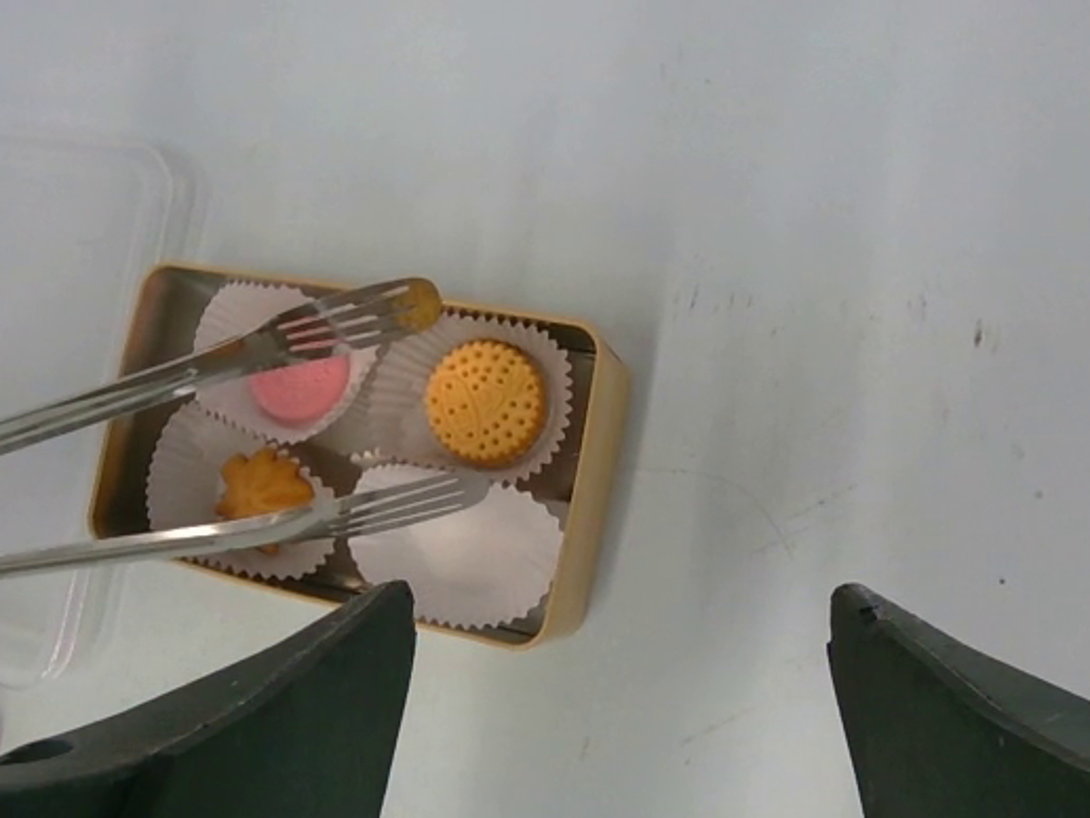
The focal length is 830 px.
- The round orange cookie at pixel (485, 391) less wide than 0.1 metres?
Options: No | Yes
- Yes
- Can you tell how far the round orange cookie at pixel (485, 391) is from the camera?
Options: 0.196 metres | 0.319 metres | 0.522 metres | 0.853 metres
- 0.319 metres
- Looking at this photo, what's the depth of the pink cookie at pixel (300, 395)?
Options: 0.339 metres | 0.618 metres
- 0.339 metres
